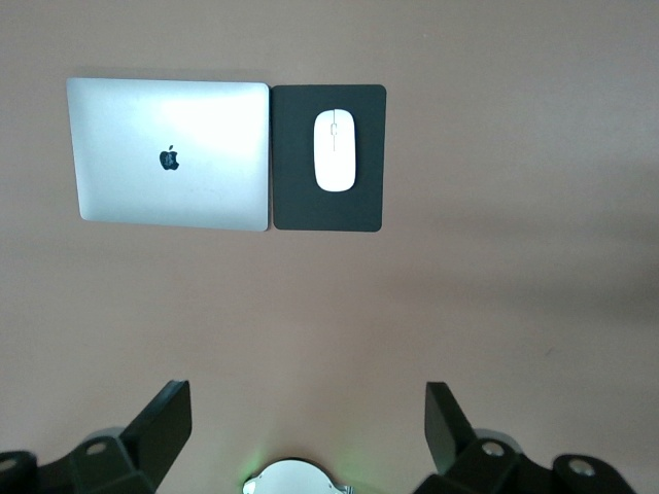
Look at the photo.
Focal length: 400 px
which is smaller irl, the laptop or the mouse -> The mouse
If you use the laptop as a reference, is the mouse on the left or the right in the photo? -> Right
